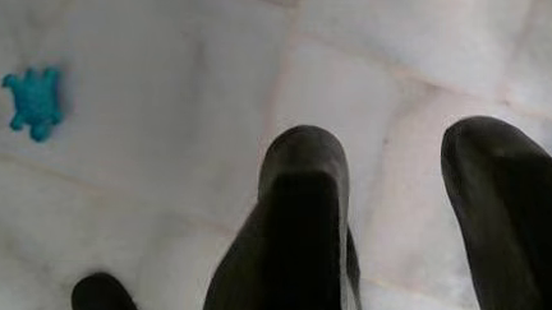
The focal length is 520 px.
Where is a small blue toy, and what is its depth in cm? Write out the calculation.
Location: (36, 103)
Edges: (30, 69), (34, 140)
Apparent size = √((34 - 30)² + (140 - 69)²) = 71 px
Actual size ≈ 8.9 cm
Depth = focal length × actual size / apparent size = 520 × 8.9 / 71 = 65.2 cm
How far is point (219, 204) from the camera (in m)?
0.64
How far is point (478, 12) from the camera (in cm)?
64.7
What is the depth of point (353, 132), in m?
0.65
